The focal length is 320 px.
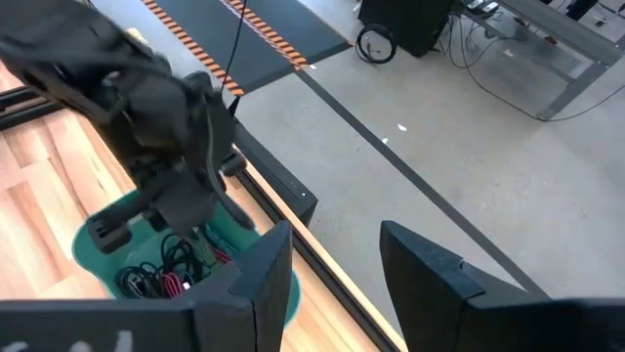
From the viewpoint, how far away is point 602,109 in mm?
2399

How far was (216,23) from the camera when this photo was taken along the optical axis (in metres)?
2.190

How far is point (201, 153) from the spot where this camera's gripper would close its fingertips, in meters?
0.204

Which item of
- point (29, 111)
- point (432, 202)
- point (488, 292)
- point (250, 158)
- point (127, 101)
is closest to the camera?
point (488, 292)

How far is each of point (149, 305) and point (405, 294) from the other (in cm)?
6.8

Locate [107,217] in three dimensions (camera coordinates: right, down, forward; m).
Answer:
(-0.217, 0.043, 0.337)

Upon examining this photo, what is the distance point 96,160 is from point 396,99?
72.33 inches

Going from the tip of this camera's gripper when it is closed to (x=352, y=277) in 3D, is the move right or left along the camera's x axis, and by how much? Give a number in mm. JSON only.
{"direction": "right", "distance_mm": 172}

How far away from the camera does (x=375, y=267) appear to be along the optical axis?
143.4 centimetres

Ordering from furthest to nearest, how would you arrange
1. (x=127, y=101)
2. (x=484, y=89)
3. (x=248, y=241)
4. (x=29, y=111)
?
(x=484, y=89)
(x=29, y=111)
(x=248, y=241)
(x=127, y=101)

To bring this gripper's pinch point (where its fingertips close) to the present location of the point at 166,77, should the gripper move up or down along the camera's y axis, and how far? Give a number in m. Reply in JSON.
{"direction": "up", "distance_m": 0.097}

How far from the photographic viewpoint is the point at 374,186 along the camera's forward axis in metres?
1.674

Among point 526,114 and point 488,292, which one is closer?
point 488,292

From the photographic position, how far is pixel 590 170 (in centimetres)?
202.4

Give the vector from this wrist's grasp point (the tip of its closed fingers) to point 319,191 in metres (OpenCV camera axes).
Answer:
(0.036, 0.053, 1.496)

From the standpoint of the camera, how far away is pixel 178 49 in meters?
1.986

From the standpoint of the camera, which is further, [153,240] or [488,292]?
[153,240]

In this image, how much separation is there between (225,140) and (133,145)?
0.084 m

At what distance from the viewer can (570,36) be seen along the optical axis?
199.7cm

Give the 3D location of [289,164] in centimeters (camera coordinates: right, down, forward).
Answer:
(-11.0, -6.3, 166.0)

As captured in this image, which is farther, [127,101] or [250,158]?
[250,158]

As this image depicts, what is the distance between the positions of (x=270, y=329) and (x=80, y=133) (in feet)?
2.315

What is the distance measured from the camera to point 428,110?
81.66 inches

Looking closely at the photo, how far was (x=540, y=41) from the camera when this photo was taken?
2.659 metres

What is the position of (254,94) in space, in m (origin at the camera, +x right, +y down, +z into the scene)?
(-0.336, -0.493, 1.896)

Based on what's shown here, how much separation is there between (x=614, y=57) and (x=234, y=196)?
2412 millimetres

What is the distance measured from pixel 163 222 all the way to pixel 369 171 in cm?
145.3
